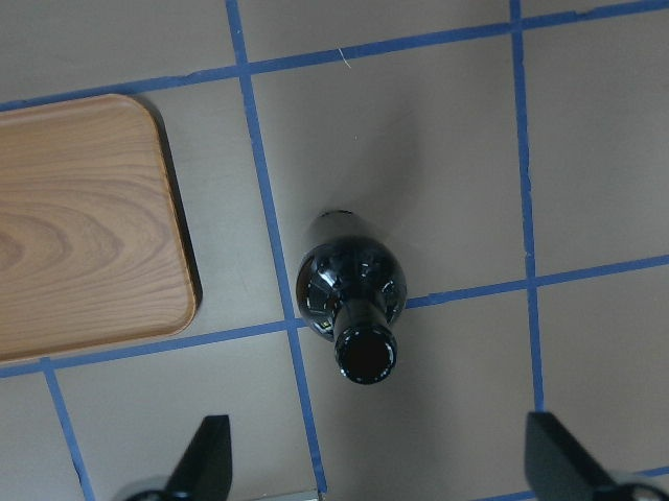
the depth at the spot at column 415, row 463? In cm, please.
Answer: 52.3
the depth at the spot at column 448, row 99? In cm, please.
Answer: 43.9
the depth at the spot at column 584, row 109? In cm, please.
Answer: 44.7
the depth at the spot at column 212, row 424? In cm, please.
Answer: 14.0
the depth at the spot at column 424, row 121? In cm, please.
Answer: 44.2
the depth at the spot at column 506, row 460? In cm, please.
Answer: 52.8
